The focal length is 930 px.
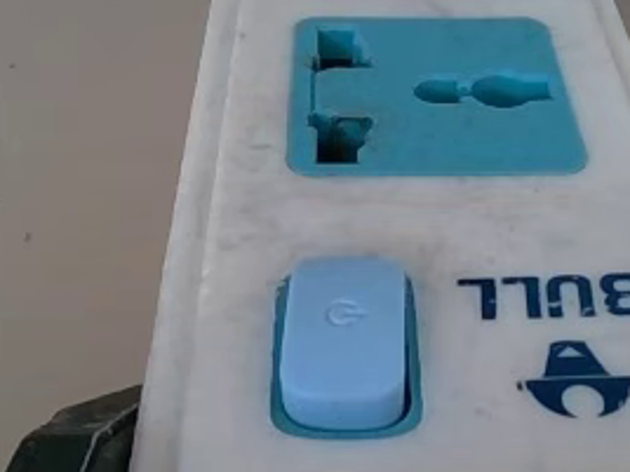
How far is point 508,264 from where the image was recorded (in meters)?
0.087

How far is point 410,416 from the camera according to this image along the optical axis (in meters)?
0.075

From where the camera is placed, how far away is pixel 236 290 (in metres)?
0.086

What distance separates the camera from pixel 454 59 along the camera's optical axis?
0.114m

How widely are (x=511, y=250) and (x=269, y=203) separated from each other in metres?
0.025

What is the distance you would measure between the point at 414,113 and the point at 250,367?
0.040 meters

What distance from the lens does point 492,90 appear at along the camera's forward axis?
0.113 m

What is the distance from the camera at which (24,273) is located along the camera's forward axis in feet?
0.481

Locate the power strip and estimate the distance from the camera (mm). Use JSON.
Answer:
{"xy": [436, 212], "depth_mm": 93}

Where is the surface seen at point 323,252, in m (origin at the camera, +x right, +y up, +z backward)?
(0.001, -0.002, -0.089)

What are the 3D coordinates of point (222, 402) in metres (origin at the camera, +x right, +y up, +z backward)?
(-0.008, -0.014, -0.077)

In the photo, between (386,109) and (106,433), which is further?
(386,109)

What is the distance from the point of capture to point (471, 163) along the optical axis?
99mm

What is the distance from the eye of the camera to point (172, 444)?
0.243 feet

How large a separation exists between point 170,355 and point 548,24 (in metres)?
0.069

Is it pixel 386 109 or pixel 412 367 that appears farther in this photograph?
pixel 386 109

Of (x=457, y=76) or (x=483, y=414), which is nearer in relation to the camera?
(x=483, y=414)
